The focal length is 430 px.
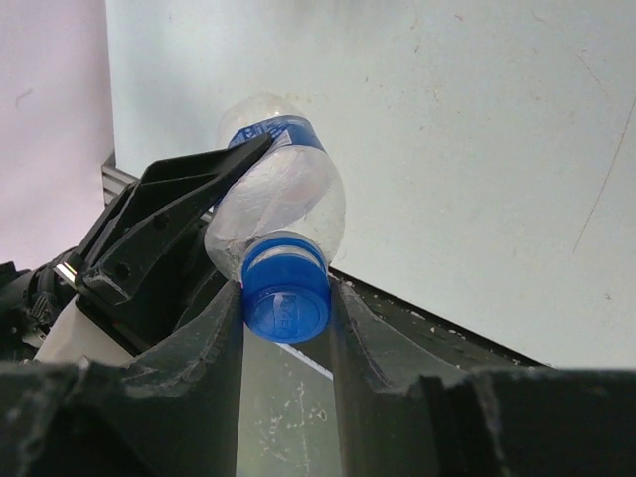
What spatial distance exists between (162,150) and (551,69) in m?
0.500

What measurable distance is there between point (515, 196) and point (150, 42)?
1.661 ft

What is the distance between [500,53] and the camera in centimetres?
31.3

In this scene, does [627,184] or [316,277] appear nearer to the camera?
[316,277]

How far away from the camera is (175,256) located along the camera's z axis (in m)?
0.245

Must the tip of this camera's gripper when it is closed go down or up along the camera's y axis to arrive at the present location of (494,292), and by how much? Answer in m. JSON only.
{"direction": "down", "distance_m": 0.026}

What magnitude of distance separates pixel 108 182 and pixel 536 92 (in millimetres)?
682

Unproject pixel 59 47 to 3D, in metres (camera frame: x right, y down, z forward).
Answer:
(-0.397, -0.294, 0.626)

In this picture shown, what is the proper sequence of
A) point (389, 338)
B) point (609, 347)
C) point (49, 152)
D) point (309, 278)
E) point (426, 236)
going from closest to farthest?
point (389, 338), point (309, 278), point (609, 347), point (426, 236), point (49, 152)

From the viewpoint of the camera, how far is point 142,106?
620 mm

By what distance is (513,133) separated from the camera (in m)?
0.320

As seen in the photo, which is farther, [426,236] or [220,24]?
[220,24]

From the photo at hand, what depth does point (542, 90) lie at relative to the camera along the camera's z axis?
0.302m

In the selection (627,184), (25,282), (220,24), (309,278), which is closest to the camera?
(309,278)

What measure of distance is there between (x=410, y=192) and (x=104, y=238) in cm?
26.2

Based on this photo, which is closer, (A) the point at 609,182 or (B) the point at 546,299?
(A) the point at 609,182

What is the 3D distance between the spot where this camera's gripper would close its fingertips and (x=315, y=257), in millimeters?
15

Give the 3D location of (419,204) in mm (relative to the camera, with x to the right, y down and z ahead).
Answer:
(88, -30, 381)

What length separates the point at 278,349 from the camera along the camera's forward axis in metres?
0.546

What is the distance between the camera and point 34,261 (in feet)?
2.303

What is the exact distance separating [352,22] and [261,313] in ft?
1.066

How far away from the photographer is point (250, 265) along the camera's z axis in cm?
14.7

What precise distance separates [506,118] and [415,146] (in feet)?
0.242

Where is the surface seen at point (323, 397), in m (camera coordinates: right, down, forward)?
(0.006, 0.190, 0.514)

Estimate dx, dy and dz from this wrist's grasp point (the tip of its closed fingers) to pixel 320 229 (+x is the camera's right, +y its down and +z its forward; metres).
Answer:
(0.012, -0.022, 0.043)

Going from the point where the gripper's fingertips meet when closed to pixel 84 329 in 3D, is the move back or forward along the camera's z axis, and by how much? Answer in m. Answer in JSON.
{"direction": "forward", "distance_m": 0.043}

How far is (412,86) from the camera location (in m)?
0.358
